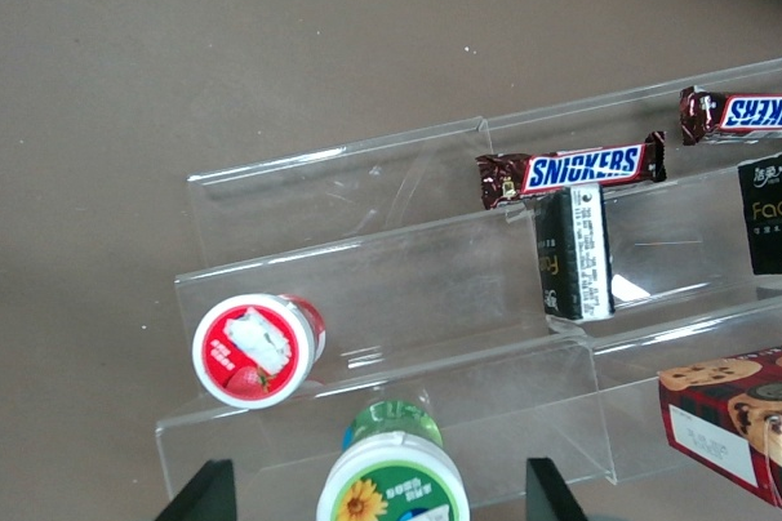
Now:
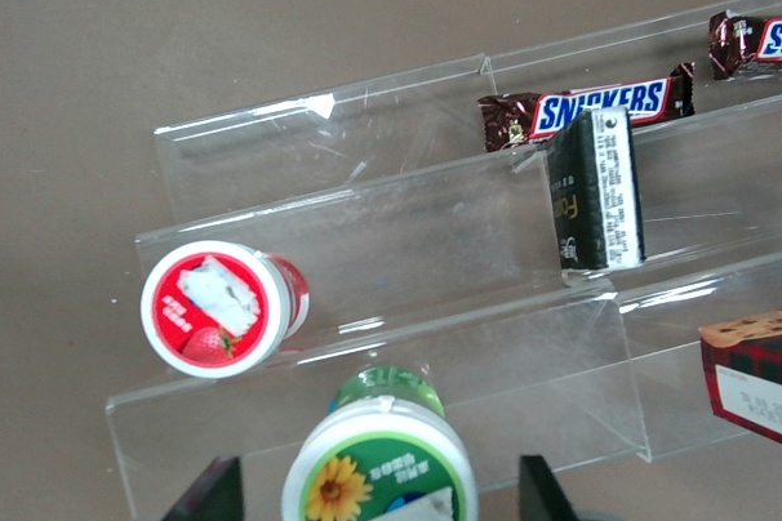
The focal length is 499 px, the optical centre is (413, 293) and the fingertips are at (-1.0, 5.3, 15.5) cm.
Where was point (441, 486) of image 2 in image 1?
[441, 504]
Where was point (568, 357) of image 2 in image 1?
[548, 394]
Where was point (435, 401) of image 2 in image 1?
[435, 431]
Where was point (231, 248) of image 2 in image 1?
[268, 301]
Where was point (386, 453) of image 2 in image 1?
[398, 477]
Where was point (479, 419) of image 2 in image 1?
[471, 446]
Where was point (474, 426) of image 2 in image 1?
[466, 451]
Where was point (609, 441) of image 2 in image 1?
[581, 466]
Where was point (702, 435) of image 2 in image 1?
[660, 462]
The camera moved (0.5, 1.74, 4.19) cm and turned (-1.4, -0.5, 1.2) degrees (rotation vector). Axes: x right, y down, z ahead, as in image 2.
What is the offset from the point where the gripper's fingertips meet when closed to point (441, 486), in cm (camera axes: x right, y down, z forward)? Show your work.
Same point in image 1: (441, 504)
Lens distortion: small
Corrected for the turn = (441, 504) rotated by (1.4, 0.5, -1.2) degrees = (449, 489)
Disparity in x = 449 − 441 = 8 px, too small to triangulate
Depth by eye ≈ 13.7 cm
Right of the camera = (x − centre x) × depth ÷ focal length = (441 − 413) × 13.7 ÷ 499 = 0.8 cm
Down from the camera = (y − centre y) × depth ÷ focal length = (486 − 293) × 13.7 ÷ 499 = 5.3 cm
Offset = (right, down, depth) − fingertips = (0.8, 5.3, 13.7) − (-1.0, 5.3, 15.5) = (1.8, 0.0, -1.8) cm
Would the fingertips close on that exact spot? yes
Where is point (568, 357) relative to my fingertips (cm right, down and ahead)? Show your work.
Same point in image 1: (548, 394)
Lens distortion: small
Corrected for the turn = (548, 394) rotated by (1.4, 0.5, -1.2) degrees = (554, 379)
Disparity in y = 379 − 357 = 22 px
Pixels from centre = 379 − 293 = 86 px
Depth = (focal length × move down − pixels from centre × move ahead) ÷ disparity = (499 × 1.74 − 86 × 4.19) ÷ 22 = (868.26 − 360.34) ÷ 22 = 507.92 ÷ 22 = 23.1 cm
Right of the camera = (x − centre x) × depth ÷ focal length = (568 − 413) × 23.1 ÷ 499 = 7.2 cm
Down from the camera = (y − centre y) × depth ÷ focal length = (357 − 293) × 23.1 ÷ 499 = 3.0 cm
Offset = (right, down, depth) − fingertips = (7.2, 3.0, 23.1) − (-1.0, 5.3, 15.5) = (8.2, -2.3, 7.6) cm
Would the fingertips close on that exact spot? no
